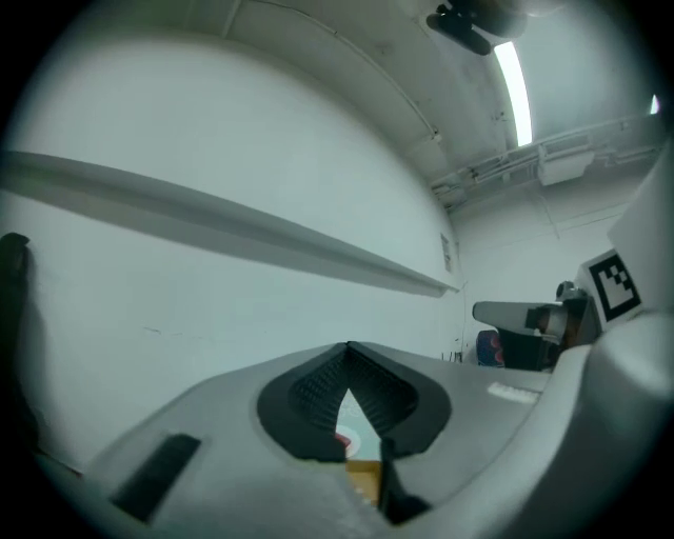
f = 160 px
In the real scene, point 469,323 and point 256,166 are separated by 330.9 centimeters, point to point.
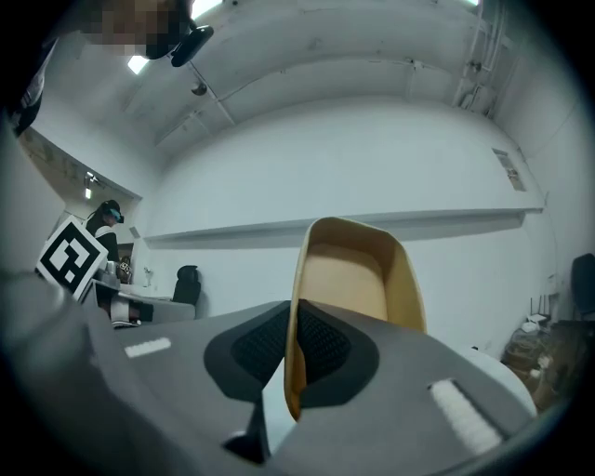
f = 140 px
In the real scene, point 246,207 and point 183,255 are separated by 98.0 centimeters, point to point.
